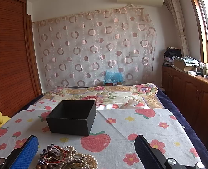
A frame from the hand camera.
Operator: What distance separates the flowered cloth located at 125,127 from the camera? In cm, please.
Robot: around 33 centimeters
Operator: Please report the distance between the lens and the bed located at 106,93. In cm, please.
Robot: around 141 centimeters
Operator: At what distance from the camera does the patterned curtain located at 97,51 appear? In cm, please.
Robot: around 214 centimeters
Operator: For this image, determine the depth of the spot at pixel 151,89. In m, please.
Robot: around 1.37 meters
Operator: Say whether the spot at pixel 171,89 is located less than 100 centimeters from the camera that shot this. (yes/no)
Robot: no
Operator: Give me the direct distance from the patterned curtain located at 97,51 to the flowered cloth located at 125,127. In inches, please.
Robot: around 77 inches
